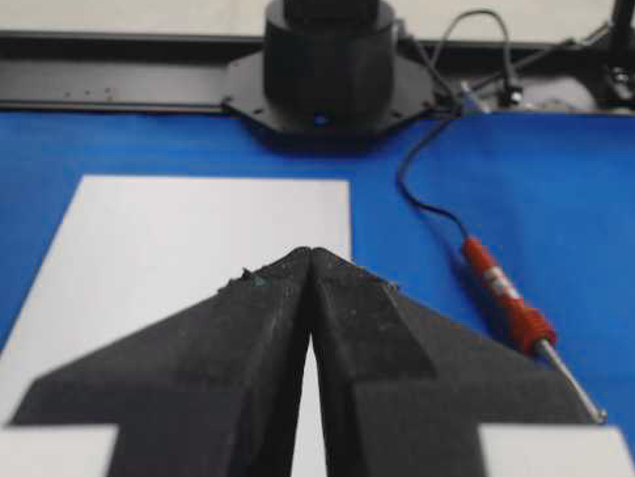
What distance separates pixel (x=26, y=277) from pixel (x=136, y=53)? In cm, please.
35.7 centimeters
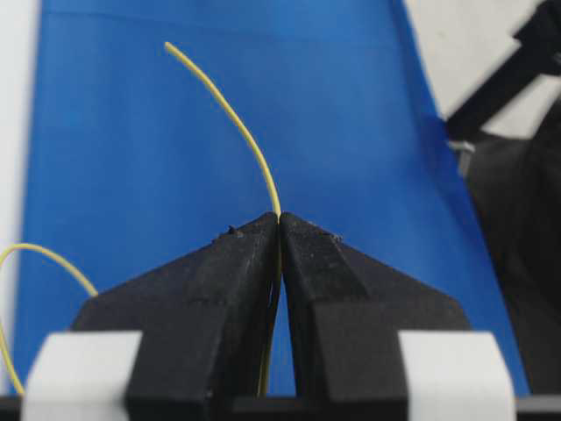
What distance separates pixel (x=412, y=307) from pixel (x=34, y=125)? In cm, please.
30.8 centimeters
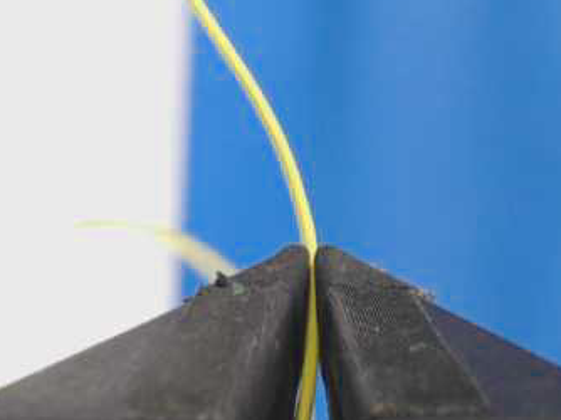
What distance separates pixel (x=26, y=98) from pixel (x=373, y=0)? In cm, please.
9.9 centimeters
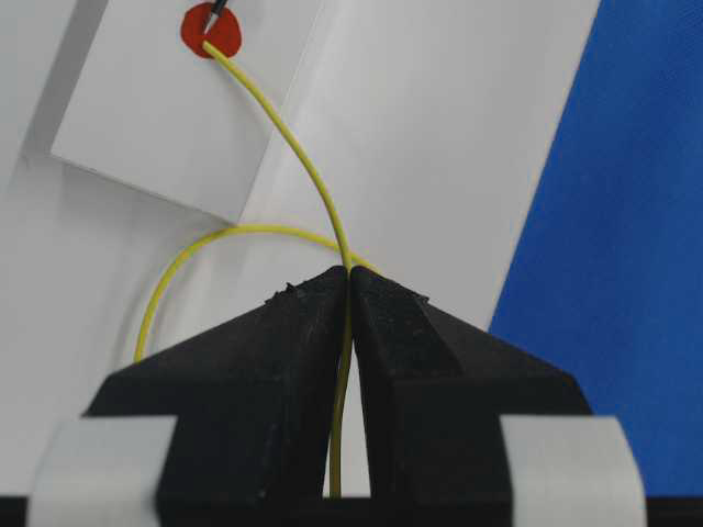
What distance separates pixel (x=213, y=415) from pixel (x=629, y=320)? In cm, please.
20.6 centimeters
